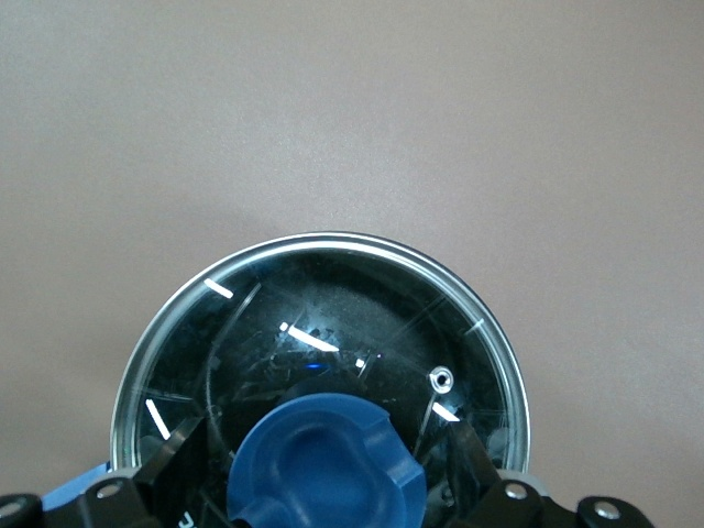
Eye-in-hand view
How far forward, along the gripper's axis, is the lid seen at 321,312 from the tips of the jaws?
4.2 cm
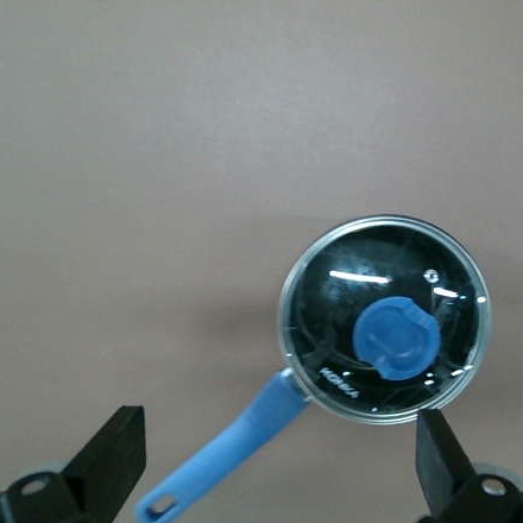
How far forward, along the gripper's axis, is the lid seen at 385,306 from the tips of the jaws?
16.0 cm
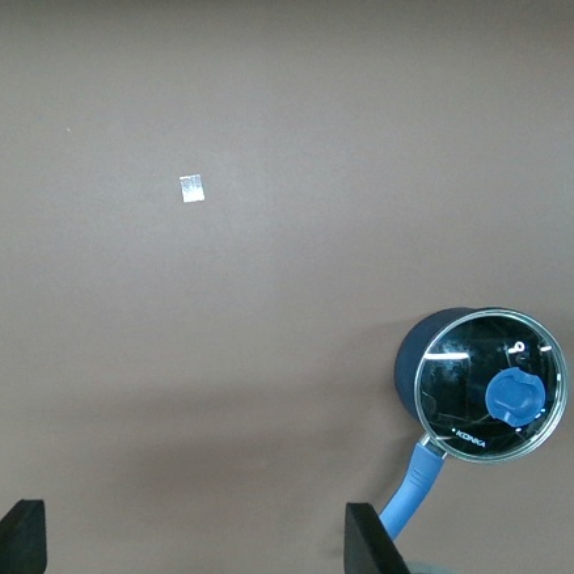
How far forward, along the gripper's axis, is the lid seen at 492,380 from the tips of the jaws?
33.8 cm
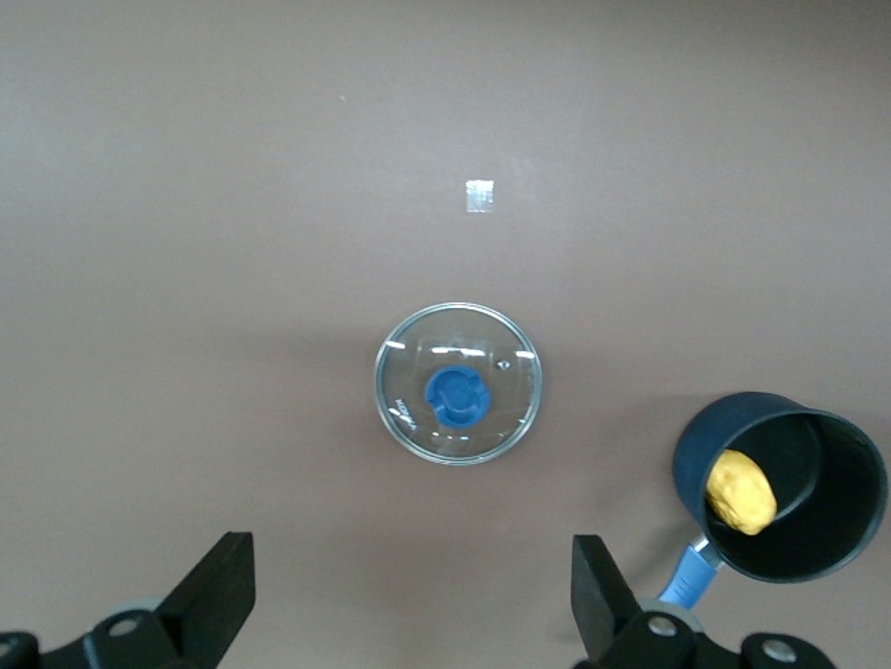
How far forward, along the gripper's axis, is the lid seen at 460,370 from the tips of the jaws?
33.9 cm
